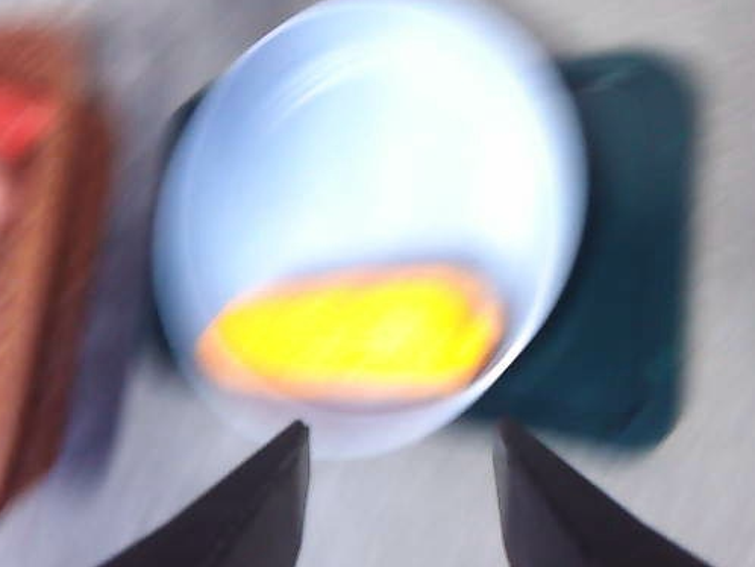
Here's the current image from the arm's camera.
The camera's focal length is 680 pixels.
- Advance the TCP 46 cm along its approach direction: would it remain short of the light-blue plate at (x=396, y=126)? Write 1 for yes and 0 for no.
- 0
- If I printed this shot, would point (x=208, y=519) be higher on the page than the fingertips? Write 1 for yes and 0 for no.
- 0
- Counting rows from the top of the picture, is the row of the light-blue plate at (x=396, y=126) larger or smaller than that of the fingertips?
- smaller
